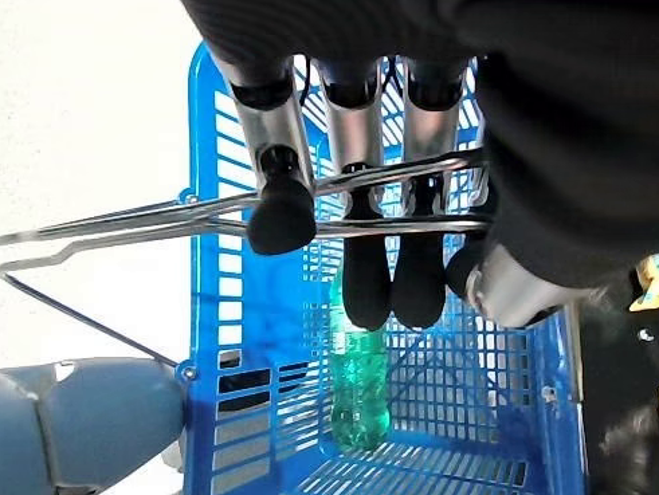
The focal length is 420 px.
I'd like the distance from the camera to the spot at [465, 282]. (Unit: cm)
11.7 cm.
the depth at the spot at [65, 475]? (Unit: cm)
17.4 cm.
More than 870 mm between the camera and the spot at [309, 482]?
No.
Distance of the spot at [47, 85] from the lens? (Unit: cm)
60.3 cm.
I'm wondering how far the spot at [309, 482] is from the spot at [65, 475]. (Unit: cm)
23.6 cm.
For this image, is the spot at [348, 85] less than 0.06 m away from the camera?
No.
